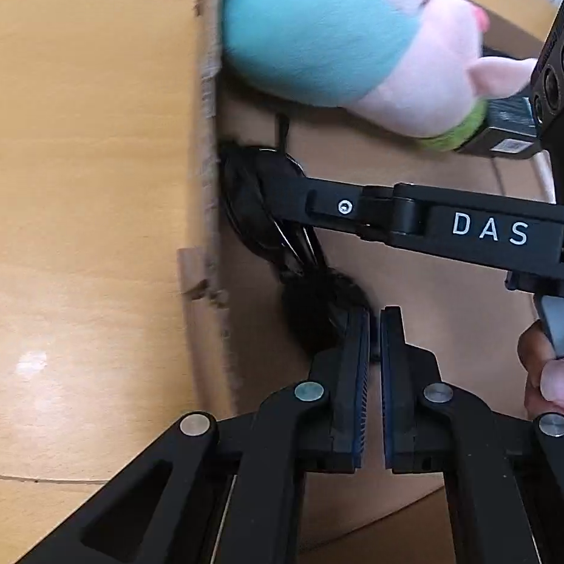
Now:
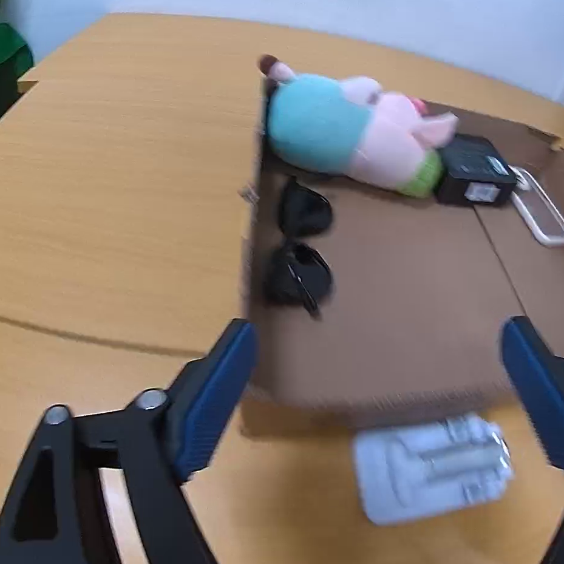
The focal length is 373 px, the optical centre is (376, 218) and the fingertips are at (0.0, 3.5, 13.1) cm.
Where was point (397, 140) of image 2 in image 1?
[446, 79]
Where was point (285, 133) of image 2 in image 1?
[259, 40]
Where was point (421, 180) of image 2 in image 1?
[457, 134]
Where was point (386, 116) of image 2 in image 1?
[440, 35]
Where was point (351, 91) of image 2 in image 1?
out of view
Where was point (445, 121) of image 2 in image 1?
[522, 65]
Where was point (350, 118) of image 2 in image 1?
[385, 30]
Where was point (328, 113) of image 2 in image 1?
[349, 17]
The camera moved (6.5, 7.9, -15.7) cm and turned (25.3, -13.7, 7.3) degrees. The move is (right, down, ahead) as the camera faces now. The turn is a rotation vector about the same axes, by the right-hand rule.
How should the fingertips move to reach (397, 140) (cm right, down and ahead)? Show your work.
Match in image 1: (446, 79)
Lens distortion: small
Without the rotation = (446, 79) rotated by (-25.3, 13.7, -7.3) degrees = (529, 233)
Shift in x = 529 - 397 = 132 px
Pixels from centre = 529 - 376 = 153 px
Depth = (focal length · move right - pixels from centre · move ahead) / shift = (373 · 6.5 - 153 · (-15.7)) / 132 = (2424.5 - (-2402.1)) / 132 = 4826.6 / 132 = 36.6 cm
Right of the camera ≈ 2.0 cm
Down from the camera ≈ -7.8 cm
From the fingertips = (right, down, depth) - fingertips = (2.0, -7.8, 36.6) - (0.0, 3.5, 13.1) = (2.0, -11.3, 23.5) cm
Between the fingers? no
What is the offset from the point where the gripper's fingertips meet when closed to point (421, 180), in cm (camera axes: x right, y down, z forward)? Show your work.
Match in image 1: (457, 134)
Lens distortion: small
Without the rotation = (457, 134) rotated by (-25.3, 13.7, -7.3) degrees = (556, 285)
Shift in x = 556 - 421 = 135 px
Pixels from centre = 556 - 376 = 180 px
Depth = (focal length · move right - pixels from centre · move ahead) / shift = (373 · 6.5 - 180 · (-15.7)) / 135 = (2424.5 - (-2826)) / 135 = 5250.5 / 135 = 38.9 cm
Right of the camera ≈ 4.6 cm
Down from the camera ≈ -4.1 cm
From the fingertips = (right, down, depth) - fingertips = (4.6, -4.1, 38.9) - (0.0, 3.5, 13.1) = (4.6, -7.6, 25.8) cm
Between the fingers? no
